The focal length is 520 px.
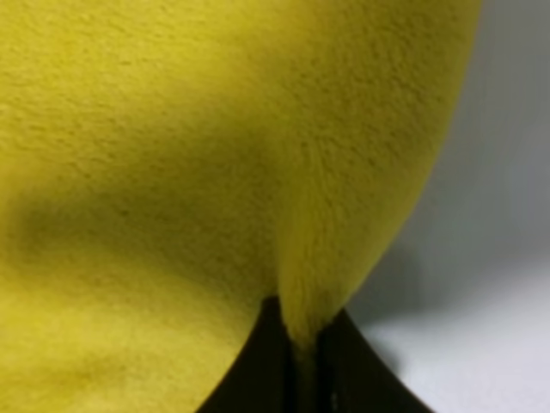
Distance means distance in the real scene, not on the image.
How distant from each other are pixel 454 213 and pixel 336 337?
0.054 metres

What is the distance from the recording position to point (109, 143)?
11.9 cm

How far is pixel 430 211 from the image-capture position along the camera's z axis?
0.129 meters

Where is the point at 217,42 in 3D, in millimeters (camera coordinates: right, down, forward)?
(-12, -35, 115)

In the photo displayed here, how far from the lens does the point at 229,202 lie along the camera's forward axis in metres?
0.122

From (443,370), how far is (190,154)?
8.8 cm

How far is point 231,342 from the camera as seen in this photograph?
12.8 centimetres

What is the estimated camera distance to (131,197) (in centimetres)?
12.2

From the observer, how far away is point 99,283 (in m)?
0.128

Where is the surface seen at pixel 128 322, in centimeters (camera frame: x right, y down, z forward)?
(-3.6, 2.9, 12.9)

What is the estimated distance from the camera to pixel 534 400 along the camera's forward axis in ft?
0.467

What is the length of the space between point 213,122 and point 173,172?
1.5cm

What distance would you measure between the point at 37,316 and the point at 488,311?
11.4 cm

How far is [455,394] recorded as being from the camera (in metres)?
0.143

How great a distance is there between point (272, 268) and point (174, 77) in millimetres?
48

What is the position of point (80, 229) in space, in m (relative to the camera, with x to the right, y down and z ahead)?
(-0.046, 0.006, 0.125)

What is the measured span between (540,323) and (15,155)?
0.136m

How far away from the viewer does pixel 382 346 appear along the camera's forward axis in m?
0.140
